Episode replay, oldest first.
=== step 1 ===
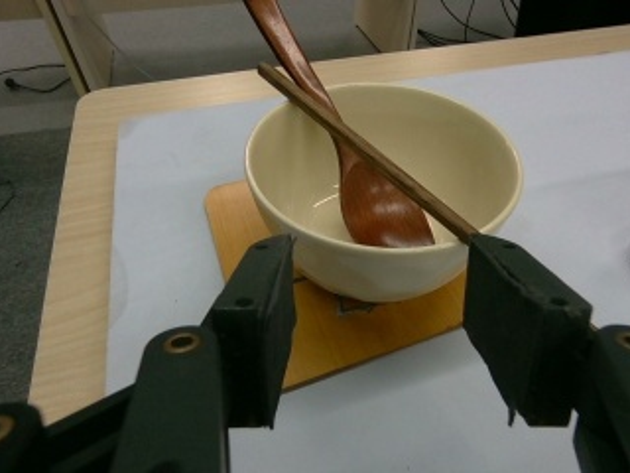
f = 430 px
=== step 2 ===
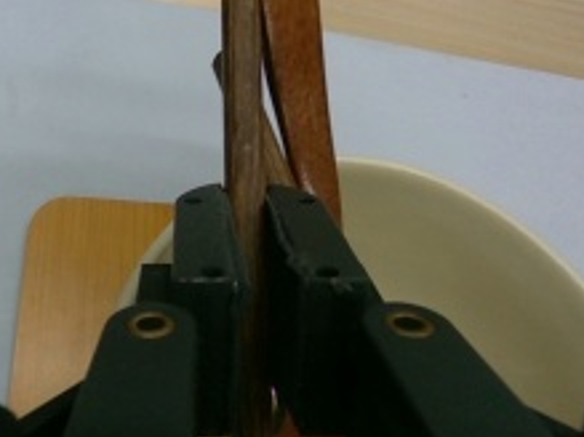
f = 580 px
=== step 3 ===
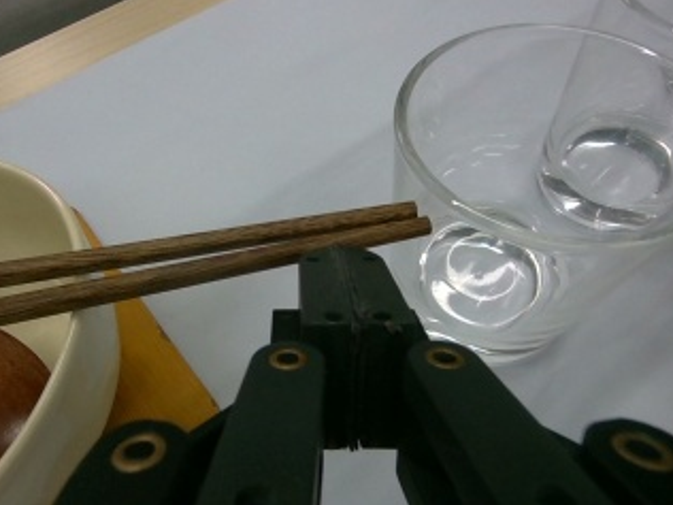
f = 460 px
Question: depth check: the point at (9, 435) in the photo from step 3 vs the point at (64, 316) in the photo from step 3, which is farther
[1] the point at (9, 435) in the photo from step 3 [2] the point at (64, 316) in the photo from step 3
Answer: 2

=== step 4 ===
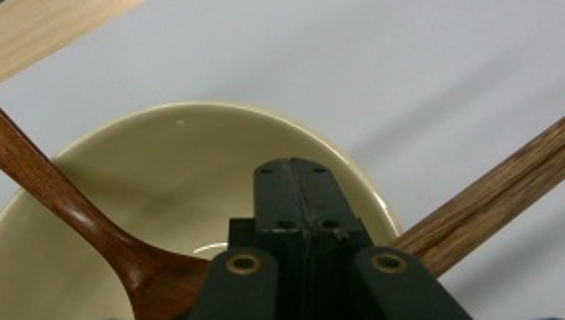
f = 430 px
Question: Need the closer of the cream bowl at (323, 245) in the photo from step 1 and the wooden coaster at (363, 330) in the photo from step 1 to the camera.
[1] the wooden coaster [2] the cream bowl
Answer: 2

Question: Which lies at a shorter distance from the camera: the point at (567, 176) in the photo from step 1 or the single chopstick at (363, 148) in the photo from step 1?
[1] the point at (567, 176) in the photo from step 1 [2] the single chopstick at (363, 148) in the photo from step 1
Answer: 2

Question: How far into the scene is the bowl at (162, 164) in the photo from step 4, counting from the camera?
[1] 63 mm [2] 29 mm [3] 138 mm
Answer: 3

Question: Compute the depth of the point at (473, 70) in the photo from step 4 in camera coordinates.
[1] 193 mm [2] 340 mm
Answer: 1

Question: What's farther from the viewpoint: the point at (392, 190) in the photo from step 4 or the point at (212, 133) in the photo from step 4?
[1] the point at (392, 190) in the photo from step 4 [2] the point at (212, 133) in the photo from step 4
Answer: 1

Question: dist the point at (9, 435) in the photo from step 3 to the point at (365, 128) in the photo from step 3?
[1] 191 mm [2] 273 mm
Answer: 1

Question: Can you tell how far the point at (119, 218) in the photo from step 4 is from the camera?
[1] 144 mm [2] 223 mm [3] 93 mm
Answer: 1

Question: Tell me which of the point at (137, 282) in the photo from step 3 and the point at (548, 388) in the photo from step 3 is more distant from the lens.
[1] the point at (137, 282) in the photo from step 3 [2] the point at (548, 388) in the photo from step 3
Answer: 2

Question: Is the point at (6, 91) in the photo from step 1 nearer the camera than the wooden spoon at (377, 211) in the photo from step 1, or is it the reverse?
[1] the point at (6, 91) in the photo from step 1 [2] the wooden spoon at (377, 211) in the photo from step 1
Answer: 2

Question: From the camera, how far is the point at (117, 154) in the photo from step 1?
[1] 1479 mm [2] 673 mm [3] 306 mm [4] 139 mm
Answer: 3

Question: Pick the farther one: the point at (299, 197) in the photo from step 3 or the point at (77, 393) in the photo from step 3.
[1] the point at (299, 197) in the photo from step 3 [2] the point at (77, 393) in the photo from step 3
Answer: 1

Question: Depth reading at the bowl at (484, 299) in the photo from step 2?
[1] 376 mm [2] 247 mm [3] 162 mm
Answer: 3

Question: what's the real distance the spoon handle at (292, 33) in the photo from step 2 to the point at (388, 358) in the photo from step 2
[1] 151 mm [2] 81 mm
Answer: 2

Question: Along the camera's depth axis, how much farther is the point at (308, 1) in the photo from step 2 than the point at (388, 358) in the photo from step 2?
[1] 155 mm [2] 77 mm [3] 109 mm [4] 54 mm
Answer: 4

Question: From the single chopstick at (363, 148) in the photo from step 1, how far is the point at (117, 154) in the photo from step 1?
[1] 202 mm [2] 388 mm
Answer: 1

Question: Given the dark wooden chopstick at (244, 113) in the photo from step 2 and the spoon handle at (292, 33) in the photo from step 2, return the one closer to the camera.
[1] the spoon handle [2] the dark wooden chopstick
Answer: 2

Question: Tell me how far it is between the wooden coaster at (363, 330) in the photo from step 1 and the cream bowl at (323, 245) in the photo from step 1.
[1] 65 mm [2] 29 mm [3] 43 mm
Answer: 1

